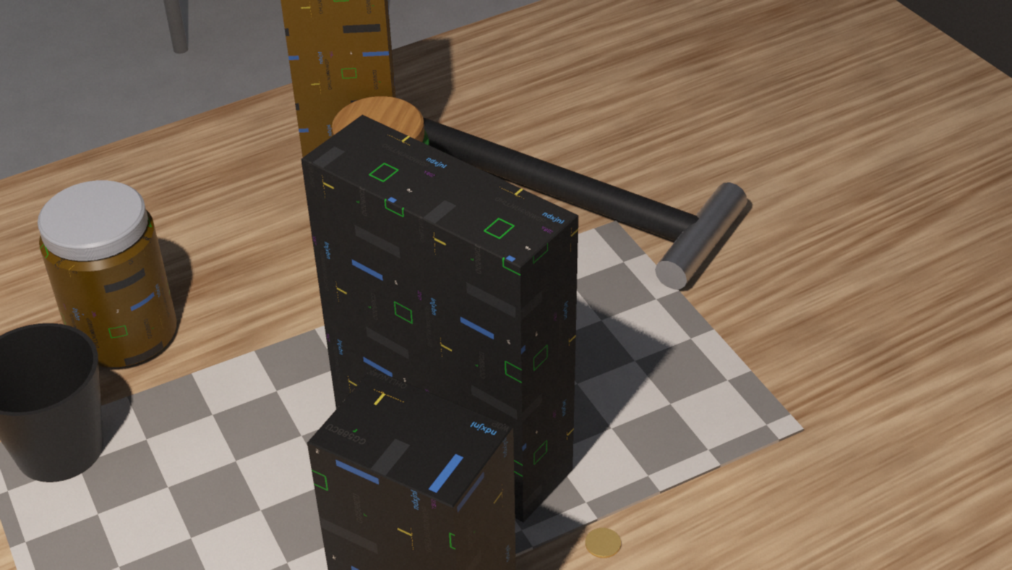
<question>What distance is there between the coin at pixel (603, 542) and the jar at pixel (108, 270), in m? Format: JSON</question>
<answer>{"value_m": 0.385}</answer>
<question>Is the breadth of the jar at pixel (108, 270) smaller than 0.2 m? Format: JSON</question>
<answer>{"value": true}</answer>
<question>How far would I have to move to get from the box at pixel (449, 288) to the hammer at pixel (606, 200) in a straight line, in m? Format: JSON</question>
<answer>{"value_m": 0.337}</answer>
